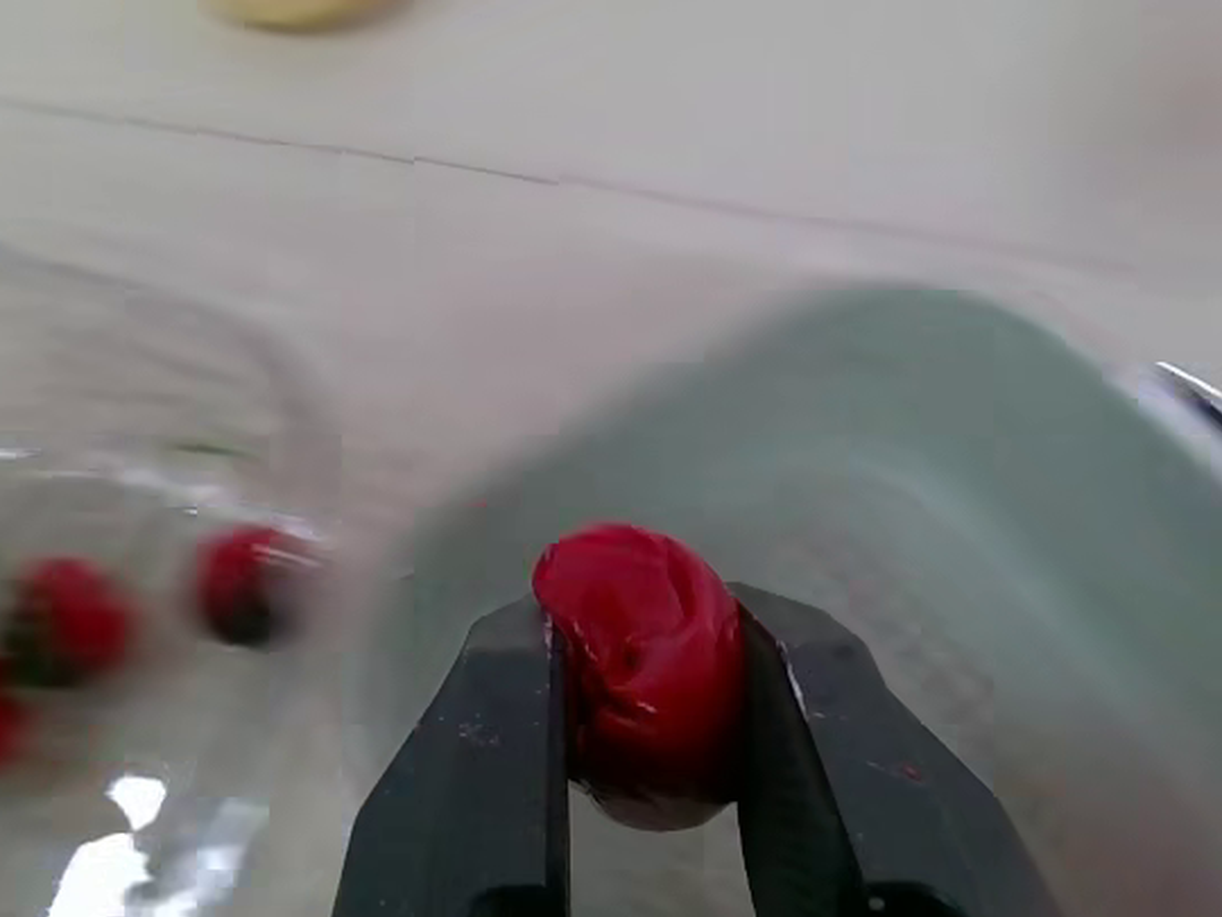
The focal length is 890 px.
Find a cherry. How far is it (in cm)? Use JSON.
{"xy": [639, 666], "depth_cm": 7.9}
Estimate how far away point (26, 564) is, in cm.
24.2
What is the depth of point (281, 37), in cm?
33.6
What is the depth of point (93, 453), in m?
0.255
